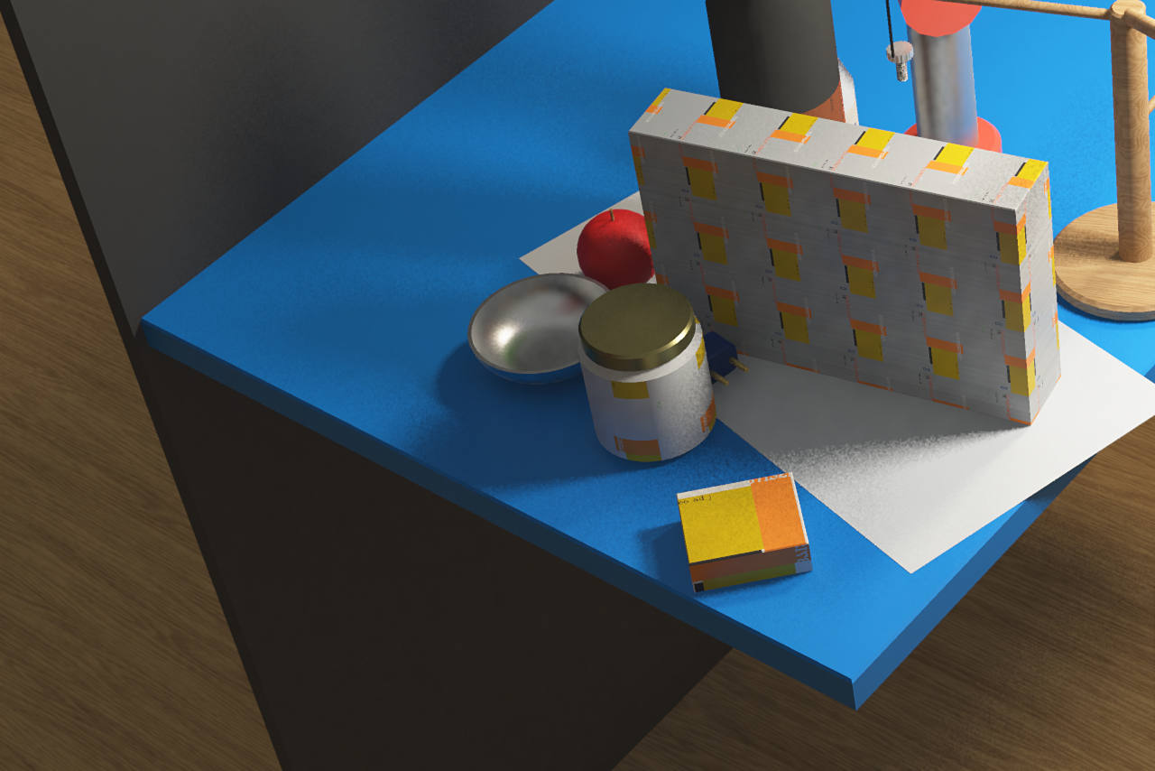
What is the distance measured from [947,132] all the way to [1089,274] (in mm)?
165

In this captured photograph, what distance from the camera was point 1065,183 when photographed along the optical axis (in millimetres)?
2002

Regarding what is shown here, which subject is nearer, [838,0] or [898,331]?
[898,331]

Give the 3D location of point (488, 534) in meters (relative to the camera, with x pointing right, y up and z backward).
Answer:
(-0.086, -0.144, -2.520)

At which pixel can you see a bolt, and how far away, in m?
(900, 57), 1.873 m

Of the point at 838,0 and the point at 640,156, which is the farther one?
the point at 838,0

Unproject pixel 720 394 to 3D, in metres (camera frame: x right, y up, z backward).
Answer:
(0.104, -0.007, -1.886)

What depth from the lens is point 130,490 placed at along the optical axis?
3321mm

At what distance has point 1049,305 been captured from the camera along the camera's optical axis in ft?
5.85

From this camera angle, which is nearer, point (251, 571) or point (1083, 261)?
point (1083, 261)

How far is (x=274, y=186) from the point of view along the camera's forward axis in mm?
2133

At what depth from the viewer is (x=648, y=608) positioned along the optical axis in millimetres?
2782

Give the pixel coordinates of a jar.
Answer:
(646, 372)

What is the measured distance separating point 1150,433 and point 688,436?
139.5cm

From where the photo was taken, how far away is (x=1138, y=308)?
1861 millimetres

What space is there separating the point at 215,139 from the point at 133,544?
1.27 m

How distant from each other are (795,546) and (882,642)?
8.9 centimetres

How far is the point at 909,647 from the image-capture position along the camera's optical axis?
170.3 cm

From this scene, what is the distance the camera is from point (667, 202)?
1.85 metres
